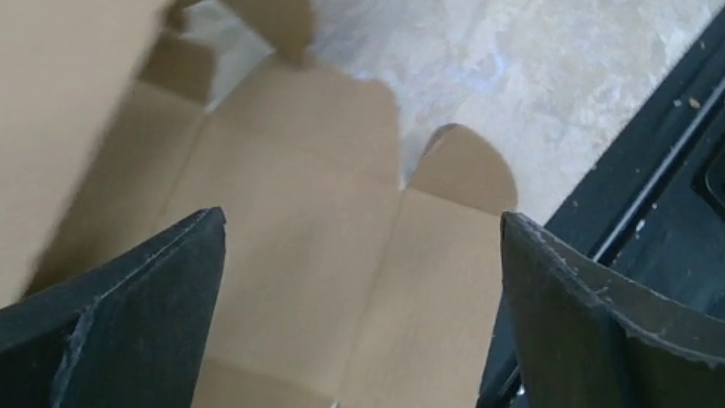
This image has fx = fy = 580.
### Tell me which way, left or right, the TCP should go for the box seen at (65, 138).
left

